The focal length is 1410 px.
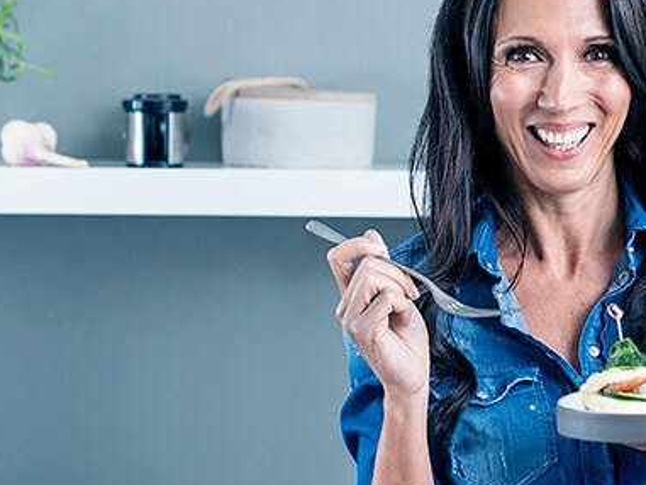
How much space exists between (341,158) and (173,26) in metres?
0.31

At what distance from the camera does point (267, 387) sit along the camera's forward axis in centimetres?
186

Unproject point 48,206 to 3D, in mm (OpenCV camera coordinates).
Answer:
(-313, -42, 1607)

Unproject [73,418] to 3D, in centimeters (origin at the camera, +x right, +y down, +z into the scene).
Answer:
(-33, 23, 185)

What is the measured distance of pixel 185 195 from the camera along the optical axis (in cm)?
161

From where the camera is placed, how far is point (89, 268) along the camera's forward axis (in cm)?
183

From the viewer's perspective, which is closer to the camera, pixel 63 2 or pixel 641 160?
pixel 641 160

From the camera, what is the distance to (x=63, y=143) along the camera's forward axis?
1.80 m

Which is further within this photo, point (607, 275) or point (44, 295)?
point (44, 295)

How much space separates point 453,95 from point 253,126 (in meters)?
0.55

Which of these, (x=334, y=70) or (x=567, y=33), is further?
(x=334, y=70)

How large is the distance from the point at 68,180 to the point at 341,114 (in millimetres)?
325

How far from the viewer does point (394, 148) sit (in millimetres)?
1840

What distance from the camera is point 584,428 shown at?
954 mm

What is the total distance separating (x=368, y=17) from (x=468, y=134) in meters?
0.68

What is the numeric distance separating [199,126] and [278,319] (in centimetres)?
27

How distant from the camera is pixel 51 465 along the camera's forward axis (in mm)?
1854

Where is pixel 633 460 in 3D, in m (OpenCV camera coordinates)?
(0.24, 0.17, 1.11)

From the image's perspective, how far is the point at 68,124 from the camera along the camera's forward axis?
1802 millimetres

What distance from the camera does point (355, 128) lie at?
1663 mm

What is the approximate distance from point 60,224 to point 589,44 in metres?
0.92
